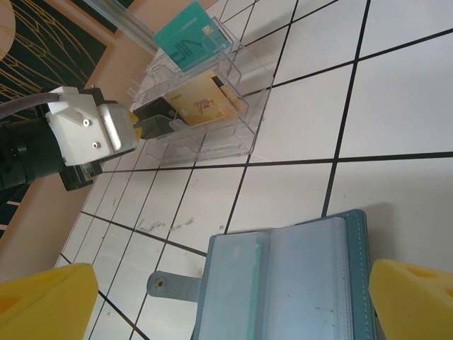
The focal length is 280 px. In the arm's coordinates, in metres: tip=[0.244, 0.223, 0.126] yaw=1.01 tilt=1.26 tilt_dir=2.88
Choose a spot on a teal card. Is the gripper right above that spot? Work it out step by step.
Teal card: pixel (190, 34)
Going straight down, the gripper lands at: (359, 319)
Error right in the picture ≈ -0.057 m
Error up in the picture ≈ 0.267 m
Picture right, in the arm's axes = (cos(yaw), sin(yaw)) = (cos(1.01), sin(1.01)) = (0.532, 0.847)
Picture up, in the arm's axes = (-sin(yaw), cos(yaw)) = (-0.847, 0.532)
Move = error right * picture right + error up * picture up = -0.057 * (0.532, 0.847) + 0.267 * (-0.847, 0.532) = (-0.256, 0.094) m
Goal = tip + move = (0.244, 0.223) + (-0.256, 0.094) = (-0.012, 0.317) m
Length of the move = sqrt((-0.256)^2 + 0.094^2) = 0.273 m
Lined up (within 0.02 m)? 0.273 >= 0.02, so no
